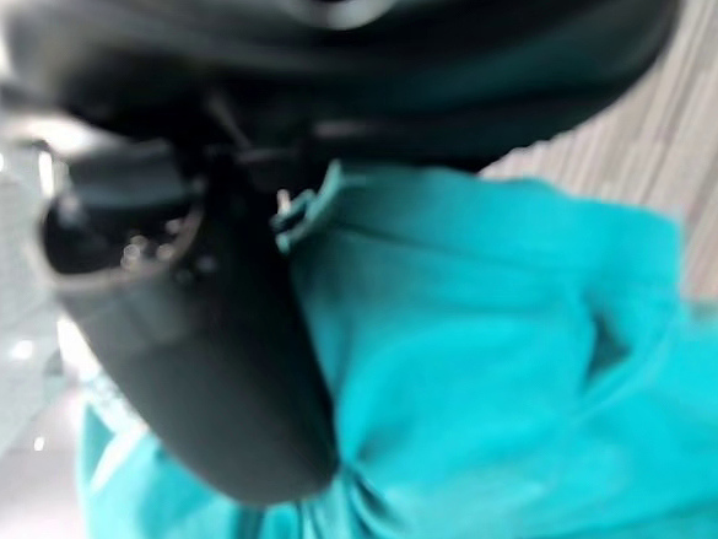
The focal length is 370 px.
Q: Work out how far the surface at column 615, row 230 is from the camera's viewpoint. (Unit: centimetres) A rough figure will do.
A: Approx. 8 centimetres.
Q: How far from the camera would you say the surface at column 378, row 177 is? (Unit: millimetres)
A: Approx. 72 millimetres.
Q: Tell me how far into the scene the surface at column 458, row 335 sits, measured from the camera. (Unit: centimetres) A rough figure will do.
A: Approx. 7 centimetres.
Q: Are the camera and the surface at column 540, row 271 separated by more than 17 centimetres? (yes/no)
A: No.
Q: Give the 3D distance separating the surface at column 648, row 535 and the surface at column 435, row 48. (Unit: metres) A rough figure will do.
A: Approx. 0.13 metres.
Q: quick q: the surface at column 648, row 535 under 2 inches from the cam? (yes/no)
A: No.
